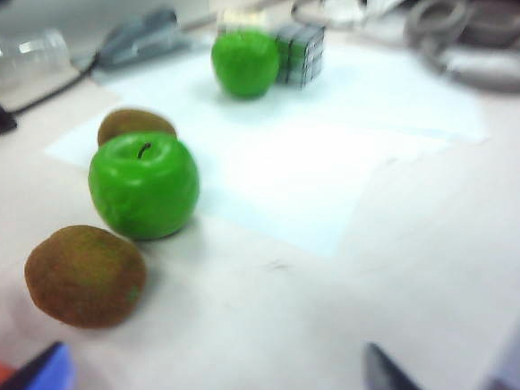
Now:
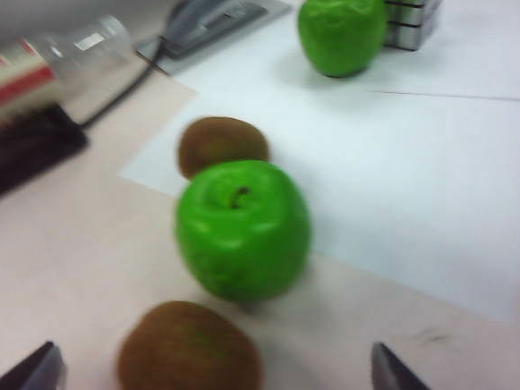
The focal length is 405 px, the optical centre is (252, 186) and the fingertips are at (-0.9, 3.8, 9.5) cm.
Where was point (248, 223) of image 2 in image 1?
[149, 169]
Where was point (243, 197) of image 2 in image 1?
[148, 150]
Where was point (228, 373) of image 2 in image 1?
[121, 264]
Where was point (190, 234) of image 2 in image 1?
[102, 175]
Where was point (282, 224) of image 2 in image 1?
[175, 172]
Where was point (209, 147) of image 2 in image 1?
[127, 126]
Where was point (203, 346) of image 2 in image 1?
[102, 247]
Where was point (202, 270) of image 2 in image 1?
[108, 203]
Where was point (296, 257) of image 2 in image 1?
[186, 201]
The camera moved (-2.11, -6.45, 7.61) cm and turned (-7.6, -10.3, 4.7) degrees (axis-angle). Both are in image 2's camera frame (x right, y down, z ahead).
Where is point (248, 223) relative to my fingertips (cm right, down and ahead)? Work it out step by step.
Same point in image 1: (149, 169)
Lens distortion: small
Without the rotation = (149, 169) rotated by (7.6, 10.3, -4.7) degrees = (220, 121)
Disparity in y = 121 - 223 = -102 px
Pixels from centre = 121 - 186 = -65 px
Depth = (focal length * move down - pixels from centre * move ahead) / disparity = (405 * (-6.45) - (-65) * 7.61) / (-102) = (-2612.25 - (-494.65)) / (-102) = -2117.6 / (-102) = 20.8 cm
Right of the camera = (x - centre x) * depth / focal length = (248 - 252) * 20.8 / 405 = -0.2 cm
Down from the camera = (y - centre y) * depth / focal length = (223 - 186) * 20.8 / 405 = 1.9 cm
Offset = (right, down, depth) - fingertips = (-0.2, 1.9, 20.8) - (-0.9, 3.8, 9.5) = (0.7, -1.9, 11.3) cm
Would the fingertips close on that exact spot? no
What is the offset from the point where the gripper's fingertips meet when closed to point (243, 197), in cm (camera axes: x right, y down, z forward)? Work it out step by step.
Same point in image 1: (148, 150)
Lens distortion: small
Without the rotation = (148, 150) rotated by (7.6, 10.3, -4.7) degrees = (217, 102)
Disparity in y = 102 - 197 = -95 px
Pixels from centre = 102 - 186 = -84 px
Depth = (focal length * move down - pixels from centre * move ahead) / disparity = (405 * (-6.45) - (-84) * 7.61) / (-95) = (-2612.25 - (-639.24)) / (-95) = -1973.01 / (-95) = 20.8 cm
Right of the camera = (x - centre x) * depth / focal length = (243 - 252) * 20.8 / 405 = -0.5 cm
Down from the camera = (y - centre y) * depth / focal length = (197 - 186) * 20.8 / 405 = 0.6 cm
Offset = (right, down, depth) - fingertips = (-0.5, 0.6, 20.8) - (-0.9, 3.8, 9.5) = (0.4, -3.2, 11.3) cm
Would the fingertips close on that exact spot? no
